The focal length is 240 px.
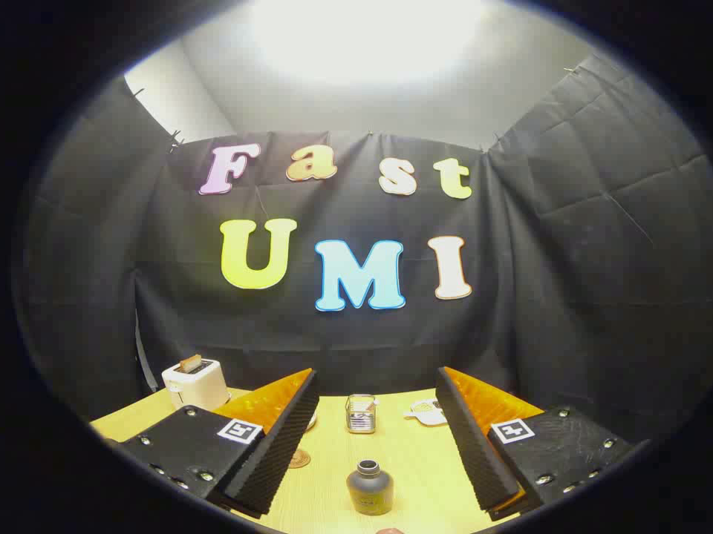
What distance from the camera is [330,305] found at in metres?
0.854

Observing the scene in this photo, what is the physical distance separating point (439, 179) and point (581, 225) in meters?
0.671

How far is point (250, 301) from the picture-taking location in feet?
2.798

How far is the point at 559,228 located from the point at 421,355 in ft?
2.406

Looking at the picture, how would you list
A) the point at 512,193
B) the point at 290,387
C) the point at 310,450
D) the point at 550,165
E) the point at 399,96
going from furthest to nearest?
the point at 399,96, the point at 512,193, the point at 550,165, the point at 310,450, the point at 290,387

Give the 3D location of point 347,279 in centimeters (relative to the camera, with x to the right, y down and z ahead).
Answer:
(-3.1, 5.3, 87.5)

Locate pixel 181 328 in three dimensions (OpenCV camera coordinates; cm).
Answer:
(-76.2, 28.9, 81.2)

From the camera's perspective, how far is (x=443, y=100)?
61.54 inches

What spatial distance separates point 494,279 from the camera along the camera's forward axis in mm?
873

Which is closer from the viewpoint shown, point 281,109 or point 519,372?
point 519,372

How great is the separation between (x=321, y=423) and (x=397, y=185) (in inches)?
41.05

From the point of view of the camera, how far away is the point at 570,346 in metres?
0.497

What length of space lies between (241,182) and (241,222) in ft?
0.810

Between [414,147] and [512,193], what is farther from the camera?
[414,147]

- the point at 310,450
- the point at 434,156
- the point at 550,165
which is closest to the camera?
the point at 310,450

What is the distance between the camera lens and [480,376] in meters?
0.763

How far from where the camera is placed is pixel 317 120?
1.844 m

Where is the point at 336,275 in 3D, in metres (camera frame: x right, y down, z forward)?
(-0.075, 0.035, 0.879)

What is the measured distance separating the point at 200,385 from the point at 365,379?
567mm

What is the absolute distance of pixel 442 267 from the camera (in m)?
0.886

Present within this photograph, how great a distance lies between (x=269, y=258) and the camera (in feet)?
2.925

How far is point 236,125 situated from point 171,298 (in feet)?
7.365
